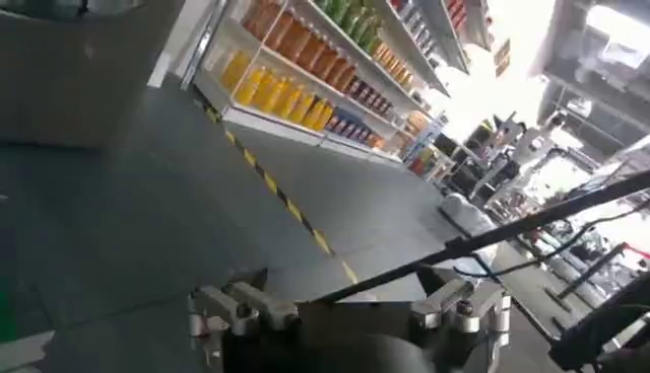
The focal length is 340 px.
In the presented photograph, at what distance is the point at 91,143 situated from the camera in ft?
2.911

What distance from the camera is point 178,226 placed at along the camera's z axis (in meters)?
0.896

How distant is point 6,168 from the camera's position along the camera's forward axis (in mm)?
705

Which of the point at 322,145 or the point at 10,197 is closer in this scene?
the point at 10,197

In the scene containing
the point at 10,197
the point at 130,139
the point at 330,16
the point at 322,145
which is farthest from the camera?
the point at 322,145

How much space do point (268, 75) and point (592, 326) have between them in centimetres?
172.9

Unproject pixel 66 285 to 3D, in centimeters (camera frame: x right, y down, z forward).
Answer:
(-46.2, 16.3, 58.6)

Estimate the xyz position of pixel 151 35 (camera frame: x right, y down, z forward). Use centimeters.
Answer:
(-41.3, -36.6, 77.6)

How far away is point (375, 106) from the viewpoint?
2905mm

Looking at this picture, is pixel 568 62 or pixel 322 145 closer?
pixel 322 145

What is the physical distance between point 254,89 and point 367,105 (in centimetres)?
127.3

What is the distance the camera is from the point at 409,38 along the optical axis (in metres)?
2.349

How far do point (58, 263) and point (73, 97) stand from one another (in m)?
0.397

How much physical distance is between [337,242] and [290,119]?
103.3 centimetres

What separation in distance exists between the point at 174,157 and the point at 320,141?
1.538m

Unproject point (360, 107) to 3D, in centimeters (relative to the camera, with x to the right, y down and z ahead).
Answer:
(26.2, -72.0, 284.7)

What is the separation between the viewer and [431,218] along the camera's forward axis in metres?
3.150

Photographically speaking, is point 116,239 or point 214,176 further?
point 214,176

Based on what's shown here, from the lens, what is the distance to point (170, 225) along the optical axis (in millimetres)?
879

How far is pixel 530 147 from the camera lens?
3.131 metres

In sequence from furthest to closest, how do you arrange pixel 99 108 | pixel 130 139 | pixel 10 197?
pixel 130 139
pixel 99 108
pixel 10 197

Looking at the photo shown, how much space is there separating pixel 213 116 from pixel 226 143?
273 mm

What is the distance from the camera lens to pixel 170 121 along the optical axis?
1.406 meters
